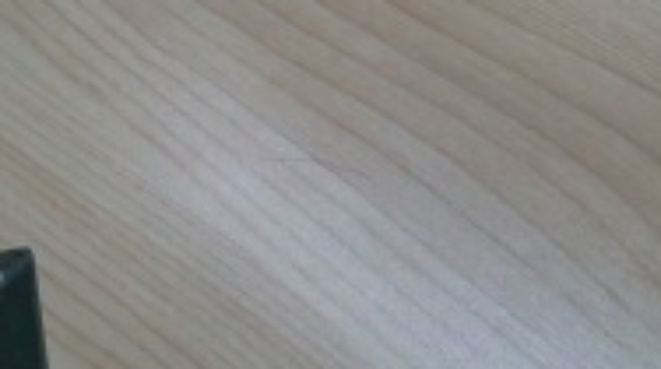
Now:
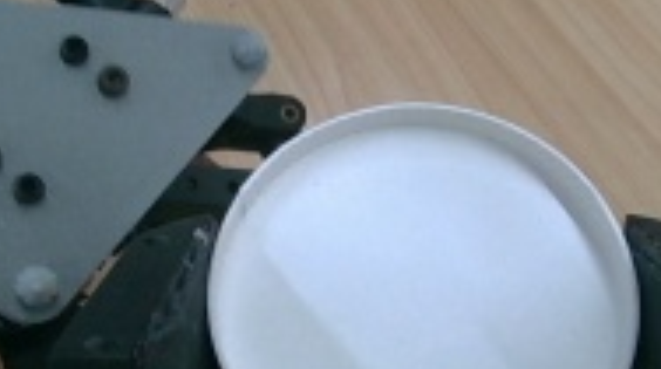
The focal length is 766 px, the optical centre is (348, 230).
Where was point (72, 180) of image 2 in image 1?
out of view
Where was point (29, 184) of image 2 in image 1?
out of view
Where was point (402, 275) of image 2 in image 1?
out of view
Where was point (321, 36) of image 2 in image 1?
out of view
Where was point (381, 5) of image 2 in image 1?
out of view
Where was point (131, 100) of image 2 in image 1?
out of view
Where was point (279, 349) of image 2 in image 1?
out of view
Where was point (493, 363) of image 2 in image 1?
out of view
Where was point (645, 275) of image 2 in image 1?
on the gripper
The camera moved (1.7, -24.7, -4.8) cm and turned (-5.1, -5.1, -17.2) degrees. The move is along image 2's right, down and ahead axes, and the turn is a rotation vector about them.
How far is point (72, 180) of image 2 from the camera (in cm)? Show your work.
In image 1: out of view, so can't triangulate
Depth by eye ~ 10.9 cm
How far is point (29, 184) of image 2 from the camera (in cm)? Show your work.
In image 1: out of view, so can't triangulate
Depth by eye ~ 10.6 cm
